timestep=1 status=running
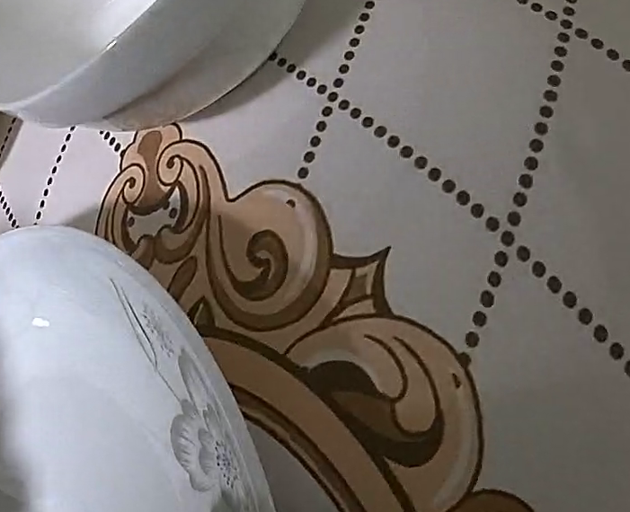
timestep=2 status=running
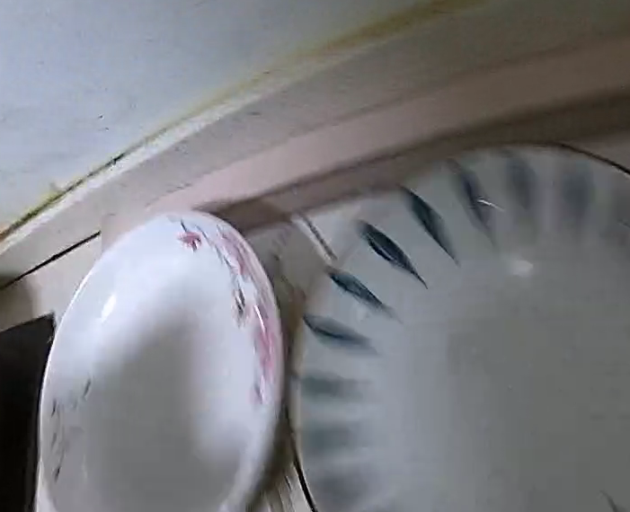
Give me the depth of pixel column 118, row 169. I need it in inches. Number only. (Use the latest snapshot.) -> 13.7
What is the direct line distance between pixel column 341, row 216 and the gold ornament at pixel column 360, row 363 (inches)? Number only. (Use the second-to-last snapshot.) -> 1.4
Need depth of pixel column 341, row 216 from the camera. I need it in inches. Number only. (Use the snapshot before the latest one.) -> 5.4
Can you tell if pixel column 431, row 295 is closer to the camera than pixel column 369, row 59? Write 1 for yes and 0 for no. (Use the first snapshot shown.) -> 1
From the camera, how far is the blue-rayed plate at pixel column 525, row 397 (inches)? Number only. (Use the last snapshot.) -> 7.7
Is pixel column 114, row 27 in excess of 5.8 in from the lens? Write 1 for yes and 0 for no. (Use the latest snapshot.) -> 1
